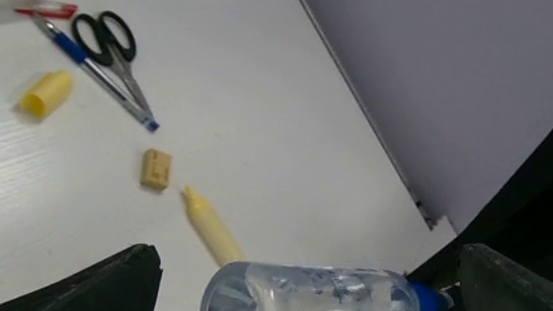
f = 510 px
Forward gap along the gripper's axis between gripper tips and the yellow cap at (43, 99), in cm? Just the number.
22.0
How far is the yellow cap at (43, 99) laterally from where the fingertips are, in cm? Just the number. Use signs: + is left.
21.1
